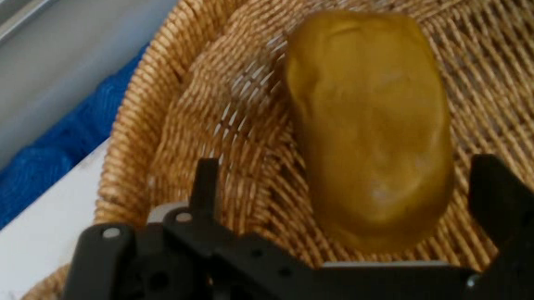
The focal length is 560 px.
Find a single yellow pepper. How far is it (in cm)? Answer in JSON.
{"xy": [369, 143], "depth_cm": 18.1}
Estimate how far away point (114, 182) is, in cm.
18.0
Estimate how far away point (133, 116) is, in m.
0.184
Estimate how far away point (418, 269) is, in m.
0.106
